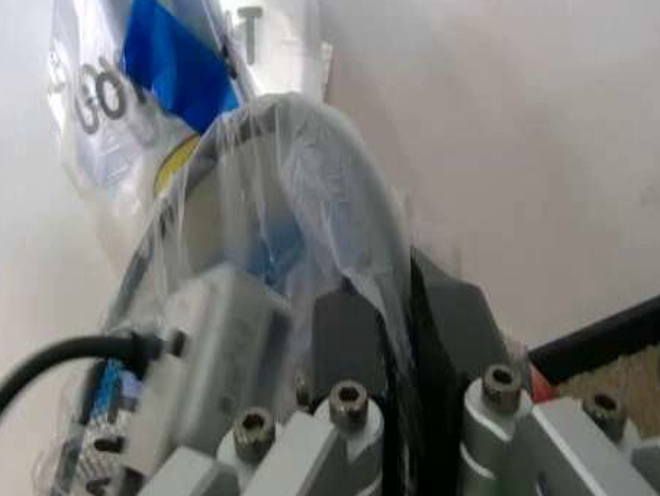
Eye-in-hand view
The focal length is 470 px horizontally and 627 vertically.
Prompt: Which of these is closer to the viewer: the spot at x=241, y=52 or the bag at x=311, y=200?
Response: bag at x=311, y=200

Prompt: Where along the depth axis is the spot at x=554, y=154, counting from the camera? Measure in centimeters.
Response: 45.2

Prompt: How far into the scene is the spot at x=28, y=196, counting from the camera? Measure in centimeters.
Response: 49.7

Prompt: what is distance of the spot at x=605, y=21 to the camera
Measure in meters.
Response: 0.403

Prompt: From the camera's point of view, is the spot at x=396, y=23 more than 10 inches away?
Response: Yep

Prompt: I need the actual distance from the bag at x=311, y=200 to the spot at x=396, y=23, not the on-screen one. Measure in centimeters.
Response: 31.6

